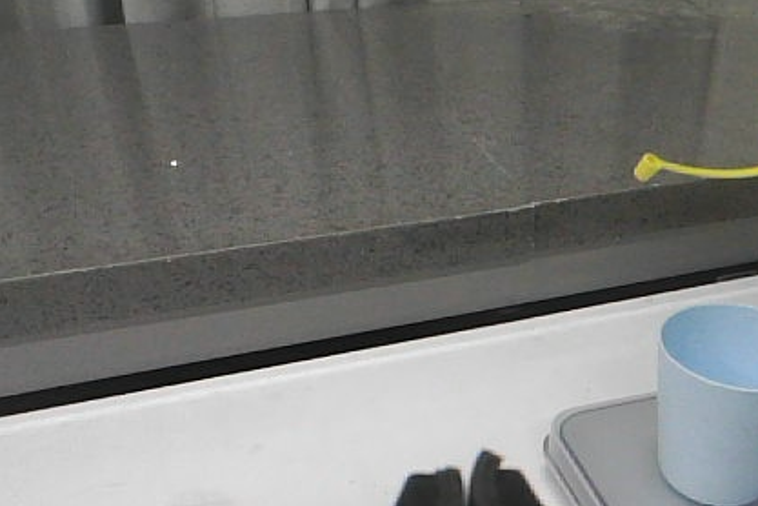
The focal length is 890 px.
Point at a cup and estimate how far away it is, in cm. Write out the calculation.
Position in the image: (738, 364)
Edges: (736, 505), (741, 307)
Size in pixels = √((741 − 736)² + (505 − 307)²) = 198 px
True size ≈ 10.1 cm
Depth = focal length × true size / size in pixels = 890 × 10.1 / 198 = 45.4 cm
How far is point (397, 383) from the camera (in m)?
0.606
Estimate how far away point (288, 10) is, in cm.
110.6
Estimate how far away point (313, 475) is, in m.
0.527
